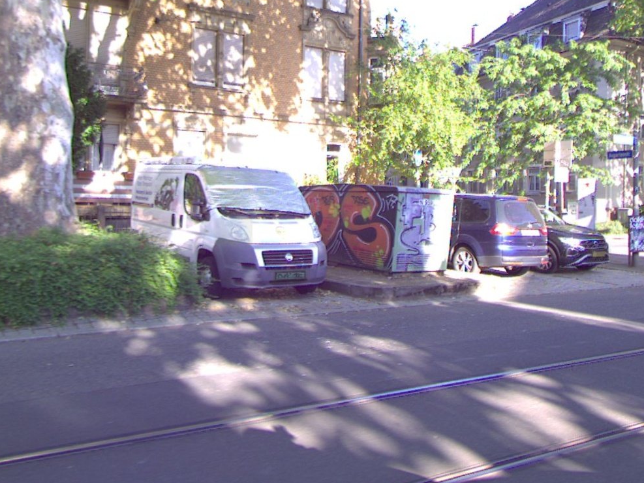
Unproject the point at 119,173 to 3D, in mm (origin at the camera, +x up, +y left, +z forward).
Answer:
(2036, 6350, 19745)

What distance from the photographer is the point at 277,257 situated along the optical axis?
10138 mm

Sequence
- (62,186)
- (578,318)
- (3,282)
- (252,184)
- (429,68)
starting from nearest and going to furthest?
(3,282) < (578,318) < (62,186) < (252,184) < (429,68)

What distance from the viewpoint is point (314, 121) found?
84.2ft

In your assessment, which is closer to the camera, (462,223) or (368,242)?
(368,242)

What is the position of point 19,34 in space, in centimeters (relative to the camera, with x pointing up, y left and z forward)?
(292, 443, 907)

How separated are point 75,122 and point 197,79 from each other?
731cm

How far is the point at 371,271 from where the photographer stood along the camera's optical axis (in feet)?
38.1

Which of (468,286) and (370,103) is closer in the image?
(468,286)

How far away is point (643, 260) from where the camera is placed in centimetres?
1687

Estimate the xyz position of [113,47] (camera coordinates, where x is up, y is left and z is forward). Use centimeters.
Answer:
(635, 711, 2131)

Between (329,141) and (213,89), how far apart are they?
25.7ft

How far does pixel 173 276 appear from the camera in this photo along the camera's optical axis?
8965mm

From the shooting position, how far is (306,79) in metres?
25.5

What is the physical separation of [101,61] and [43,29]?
1260cm

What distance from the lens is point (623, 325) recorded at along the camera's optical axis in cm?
841

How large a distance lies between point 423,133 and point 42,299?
698 inches

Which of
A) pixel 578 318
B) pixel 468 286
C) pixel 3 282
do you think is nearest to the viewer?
pixel 3 282

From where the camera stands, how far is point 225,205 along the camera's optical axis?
405 inches

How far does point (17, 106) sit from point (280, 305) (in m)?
4.74

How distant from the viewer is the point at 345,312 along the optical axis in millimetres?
9172

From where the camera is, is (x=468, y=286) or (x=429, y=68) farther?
(x=429, y=68)

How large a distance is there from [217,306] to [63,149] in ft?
11.0
